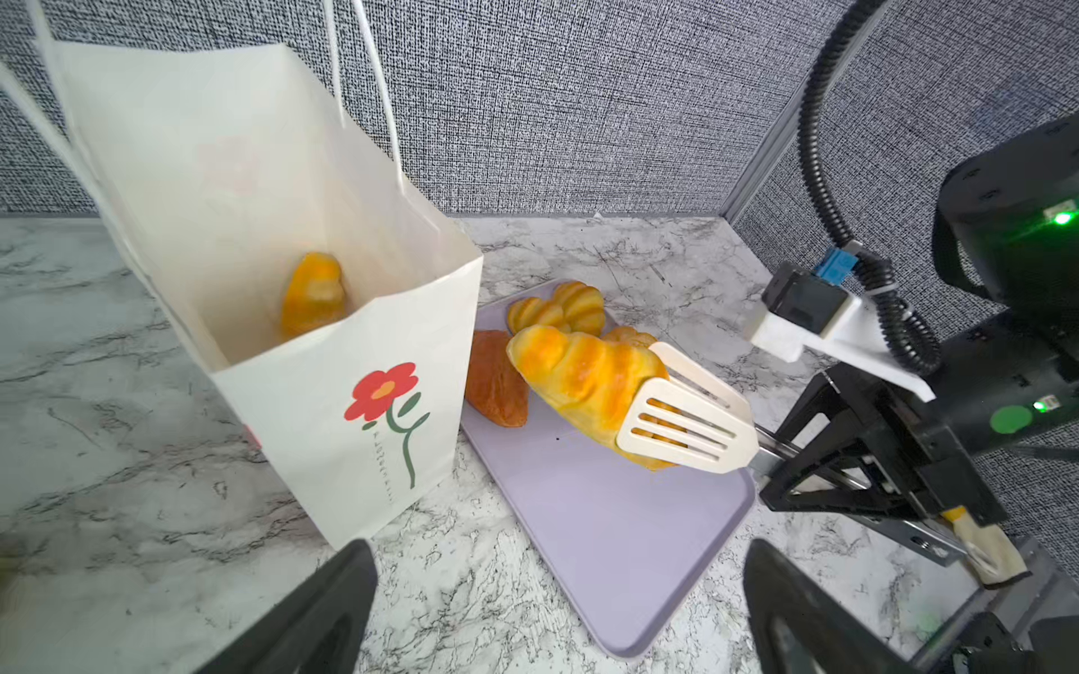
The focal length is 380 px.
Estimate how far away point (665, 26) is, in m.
0.558
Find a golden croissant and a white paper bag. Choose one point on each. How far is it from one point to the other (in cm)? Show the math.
Golden croissant: pixel (586, 375), depth ~ 23.0 cm
White paper bag: pixel (234, 181), depth ~ 26.2 cm
Difference in the image plane ~ 27.4 cm
Depth difference = 26.2 - 23.0 = 3.2 cm
Straight-line distance = sqrt(difference in the image plane**2 + depth difference**2) = sqrt(27.4**2 + 3.2**2) = 27.6 cm
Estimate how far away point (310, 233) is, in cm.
32.9
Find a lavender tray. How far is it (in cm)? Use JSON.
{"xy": [627, 529], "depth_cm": 39.3}
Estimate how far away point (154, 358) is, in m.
0.363
